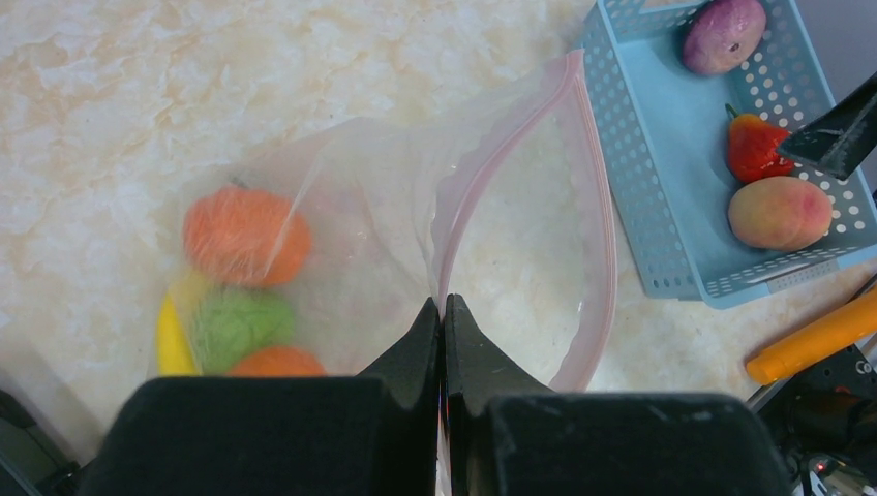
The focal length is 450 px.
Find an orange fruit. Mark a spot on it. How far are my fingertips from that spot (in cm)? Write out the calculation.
Where the fingertips would meet: at (445, 306), depth ~ 14.9 cm
Orange fruit: at (245, 238), depth ~ 33.5 cm
Forward = object depth - fingertip depth = 33.5 - 14.9 = 18.6 cm
Right of the fingertips ~ -15.0 cm
Down from the fingertips ~ -2.7 cm
Distance = sqrt(forward**2 + right**2 + down**2) = sqrt(18.6**2 + (-15.0)**2 + (-2.7)**2) = 24.0 cm
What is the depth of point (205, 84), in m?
0.39
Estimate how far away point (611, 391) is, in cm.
3.3
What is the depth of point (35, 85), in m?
0.36
